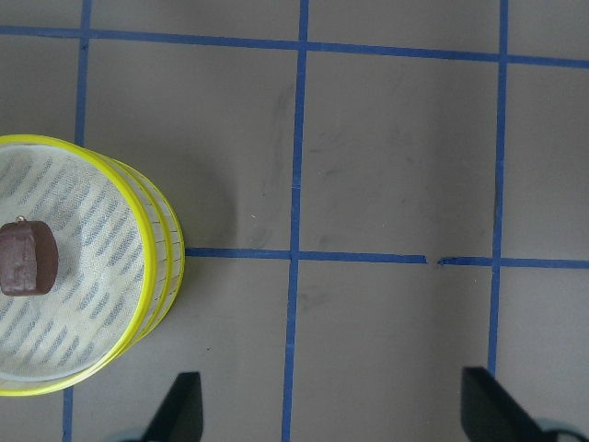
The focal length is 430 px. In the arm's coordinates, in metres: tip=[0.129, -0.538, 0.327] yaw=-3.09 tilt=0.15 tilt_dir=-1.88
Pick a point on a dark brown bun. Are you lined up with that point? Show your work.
Dark brown bun: pixel (26, 258)
Spot straight below the gripper: (293, 286)
Error right in the image ~ -0.223 m
Error up in the image ~ 0.040 m
Image right, in the arm's axes = (cos(yaw), sin(yaw)) = (cos(-3.09), sin(-3.09)) = (-0.999, -0.052)
Image up, in the arm's axes = (-sin(yaw), cos(yaw)) = (0.052, -0.999)
Move = error right * image right + error up * image up = -0.223 * (-0.999, -0.052) + 0.040 * (0.052, -0.999) = (0.225, -0.028) m
New position = tip + move = (0.129, -0.538) + (0.225, -0.028) = (0.354, -0.566) m
Length of the move = sqrt(0.225**2 + (-0.028)**2) = 0.227 m
Lined up (within 0.02 m)? 0.227 >= 0.02, so no
